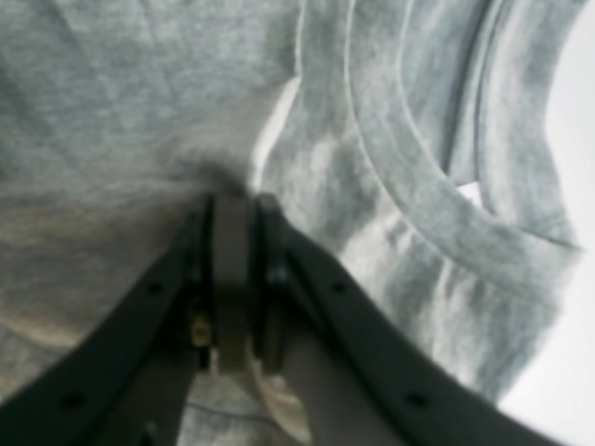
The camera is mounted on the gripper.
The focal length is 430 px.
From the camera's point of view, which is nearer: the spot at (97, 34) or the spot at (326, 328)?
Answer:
The spot at (326, 328)
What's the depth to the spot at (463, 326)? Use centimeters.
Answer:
14.4 cm
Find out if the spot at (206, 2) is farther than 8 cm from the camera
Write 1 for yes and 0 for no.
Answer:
1
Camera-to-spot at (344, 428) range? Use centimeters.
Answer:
7.2 cm
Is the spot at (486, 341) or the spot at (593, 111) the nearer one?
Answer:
The spot at (486, 341)
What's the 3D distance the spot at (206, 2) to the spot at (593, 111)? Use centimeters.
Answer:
14.2 cm
